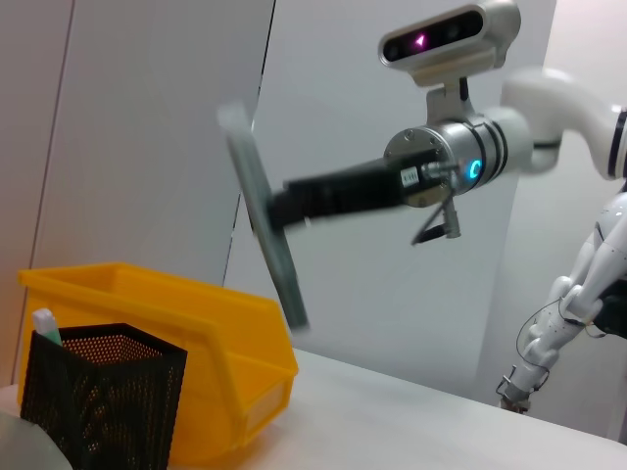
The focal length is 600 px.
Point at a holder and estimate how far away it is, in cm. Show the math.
Location: (98, 397)
Opposite edges: (25, 385), (178, 408)
Apparent size = √((178 - 25)² + (408 - 385)²) = 155 px
Real size ≈ 9.7 cm
Distance from the camera = focal length · real size / apparent size = 600 · 9.7 / 155 = 37.5 cm
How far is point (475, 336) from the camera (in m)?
0.858
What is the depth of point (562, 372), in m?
2.525
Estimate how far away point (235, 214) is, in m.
0.939
